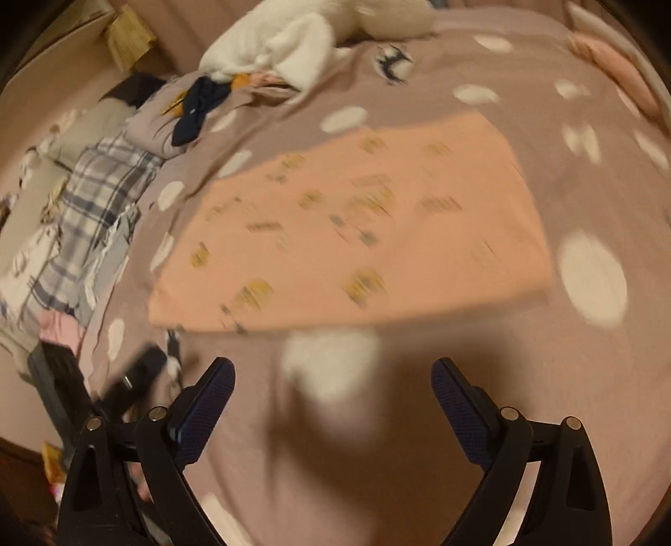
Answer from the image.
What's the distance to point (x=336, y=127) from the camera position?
Roughly 29.9 cm.
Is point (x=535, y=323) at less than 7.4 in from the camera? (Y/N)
Y.
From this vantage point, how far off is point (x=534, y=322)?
Roughly 11.5 cm.
